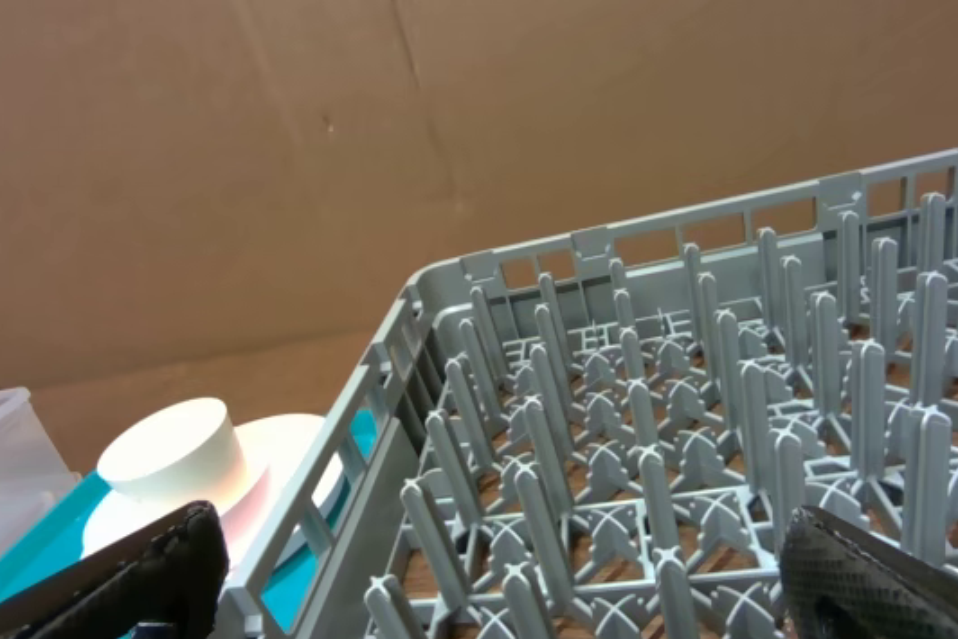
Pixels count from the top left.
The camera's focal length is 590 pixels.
For the fingers to line up with the grey dish rack seen at (827, 366), the hand should shift 187 mm to the right.
The approach-axis offset between the TCP and the grey dish rack seen at (827, 366) is 224 mm.
